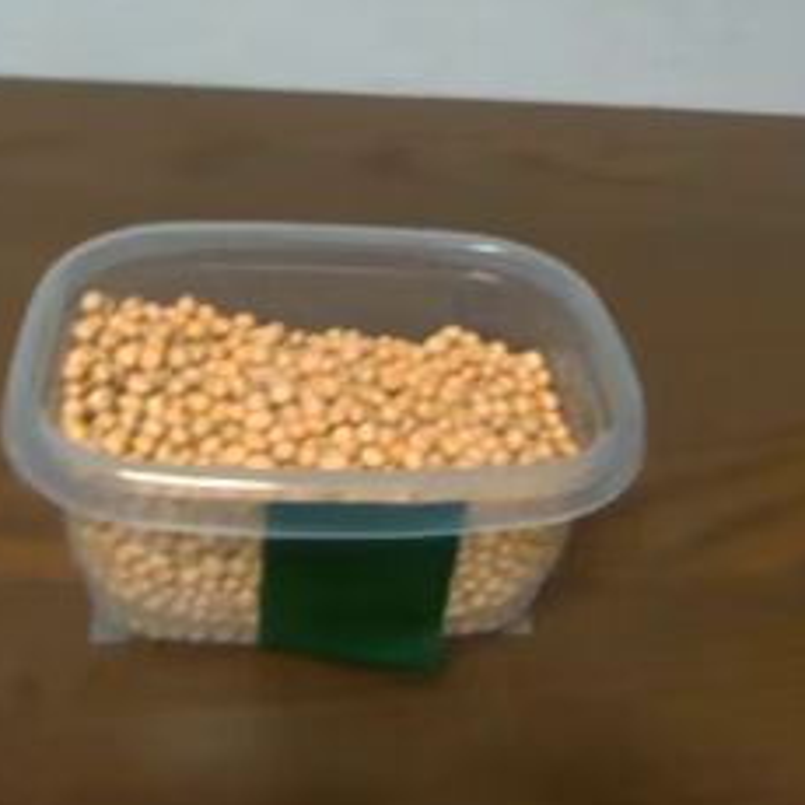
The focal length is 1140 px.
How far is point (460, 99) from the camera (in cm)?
63.5
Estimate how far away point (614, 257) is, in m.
0.51
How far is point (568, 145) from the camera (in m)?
0.60
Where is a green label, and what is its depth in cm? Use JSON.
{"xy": [348, 586], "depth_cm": 27.7}
